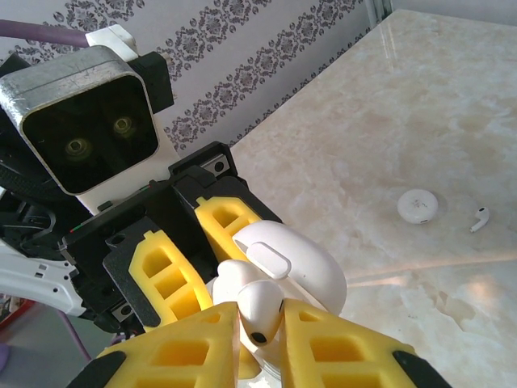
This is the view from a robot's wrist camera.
If a ripple spread out evenly in all directions from the camera, which object would it pass second, the loose earbud at (481, 218) or the white earbud at (258, 311)?
Answer:
The loose earbud.
If the loose earbud at (481, 218) were turned to face away from the white earbud at (258, 311), which way would it face in the image, left or right?
Answer:
Right.
After turning this image 90 degrees to the left, is the loose earbud at (481, 218) in the top or bottom half?
Answer:
Top.
Suppose a leash fixed at the camera lets a toy go as far as the loose earbud at (481, 218) at most. Could the toy get to the white earbud at (258, 311)?
Answer:
Yes.
